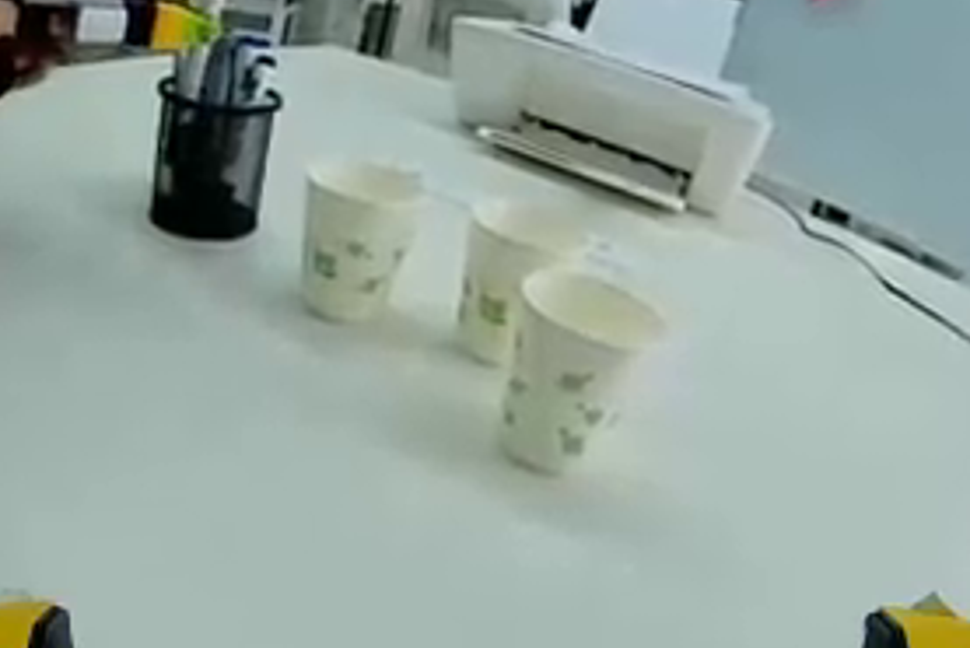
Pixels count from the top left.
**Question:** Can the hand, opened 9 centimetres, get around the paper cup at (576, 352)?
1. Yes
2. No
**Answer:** 1

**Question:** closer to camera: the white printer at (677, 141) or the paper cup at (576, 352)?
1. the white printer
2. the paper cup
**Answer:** 2

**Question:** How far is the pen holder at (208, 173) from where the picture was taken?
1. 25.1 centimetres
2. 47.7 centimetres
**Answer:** 2

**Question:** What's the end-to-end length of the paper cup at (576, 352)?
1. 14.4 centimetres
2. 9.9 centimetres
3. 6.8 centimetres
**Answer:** 2

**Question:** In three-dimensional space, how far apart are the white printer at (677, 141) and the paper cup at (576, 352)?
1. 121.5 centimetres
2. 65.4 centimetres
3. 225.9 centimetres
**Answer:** 2

